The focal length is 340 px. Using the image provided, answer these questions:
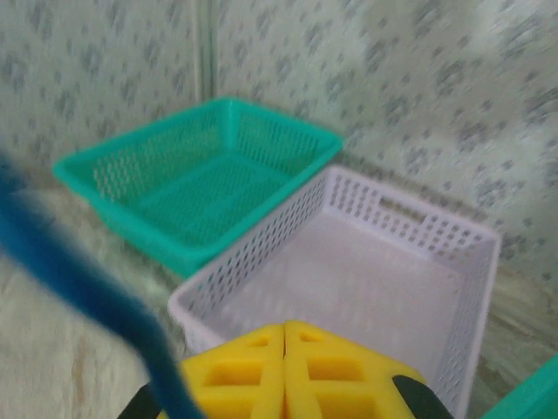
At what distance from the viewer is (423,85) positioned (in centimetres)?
48.7

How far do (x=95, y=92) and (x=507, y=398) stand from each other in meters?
0.704

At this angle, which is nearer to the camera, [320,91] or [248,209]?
[248,209]

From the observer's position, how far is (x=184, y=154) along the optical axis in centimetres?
58.9

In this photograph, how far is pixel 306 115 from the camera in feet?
2.112

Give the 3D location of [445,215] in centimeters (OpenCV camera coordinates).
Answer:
(22.6, 0.7, 46.4)

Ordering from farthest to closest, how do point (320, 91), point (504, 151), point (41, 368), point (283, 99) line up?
point (283, 99), point (320, 91), point (504, 151), point (41, 368)

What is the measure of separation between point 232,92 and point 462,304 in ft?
1.974

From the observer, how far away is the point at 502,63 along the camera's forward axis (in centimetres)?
41.7

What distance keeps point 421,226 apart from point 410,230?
18mm

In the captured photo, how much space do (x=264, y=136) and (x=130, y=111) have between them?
0.915ft

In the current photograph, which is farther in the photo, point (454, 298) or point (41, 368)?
point (454, 298)

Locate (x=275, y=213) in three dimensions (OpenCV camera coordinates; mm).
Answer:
(-6, 4, 420)

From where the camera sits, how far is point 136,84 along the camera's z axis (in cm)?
65.5

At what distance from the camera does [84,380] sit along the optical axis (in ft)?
1.065

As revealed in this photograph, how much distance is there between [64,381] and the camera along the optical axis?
0.322 m

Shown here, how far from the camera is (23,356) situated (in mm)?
336

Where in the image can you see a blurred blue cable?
(78, 289)
